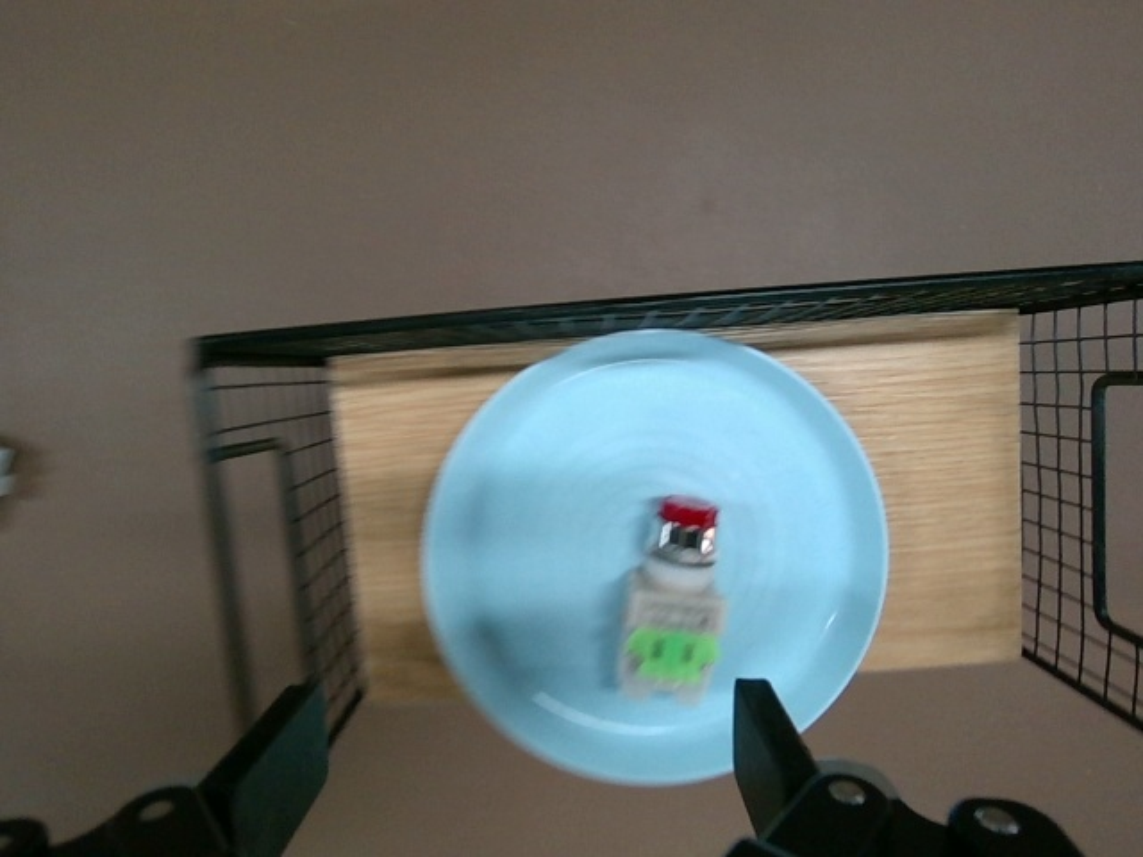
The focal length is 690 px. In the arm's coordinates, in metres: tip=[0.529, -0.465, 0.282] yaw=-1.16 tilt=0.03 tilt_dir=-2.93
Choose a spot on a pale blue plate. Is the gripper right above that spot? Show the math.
Pale blue plate: at (554, 481)
Spot straight below the gripper: (553, 554)
Gap right in the picture ~ 0.000 m
Gap up in the picture ~ 0.030 m
Picture right, in the arm's axes = (cos(yaw), sin(yaw)) = (cos(-1.16), sin(-1.16)) = (0.399, -0.917)
Picture up, in the arm's axes = (-sin(yaw), cos(yaw)) = (0.917, 0.399)
Move = gap right * picture right + gap up * picture up = 0.000 * (0.399, -0.917) + 0.030 * (0.917, 0.399) = (0.028, 0.012) m
Target = tip + move = (0.529, -0.465) + (0.028, 0.012) = (0.557, -0.453) m
Distance to move = sqrt(0.028**2 + 0.012**2) = 0.030 m
Lined up (within 0.02 m)? 0.030 >= 0.02, so no
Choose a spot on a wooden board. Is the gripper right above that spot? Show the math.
Wooden board: at (926, 384)
Spot straight below the gripper: (553, 554)
Gap right in the picture ~ 0.151 m
Gap up in the picture ~ 0.067 m
Picture right, in the arm's axes = (cos(yaw), sin(yaw)) = (cos(-1.16), sin(-1.16)) = (0.399, -0.917)
Picture up, in the arm's axes = (-sin(yaw), cos(yaw)) = (0.917, 0.399)
Move = gap right * picture right + gap up * picture up = 0.151 * (0.399, -0.917) + 0.067 * (0.917, 0.399) = (0.122, -0.112) m
Target = tip + move = (0.529, -0.465) + (0.122, -0.112) = (0.651, -0.577) m
Distance to move = sqrt(0.122**2 + (-0.112)**2) = 0.166 m
Lined up (within 0.02 m)? 0.166 >= 0.02, so no
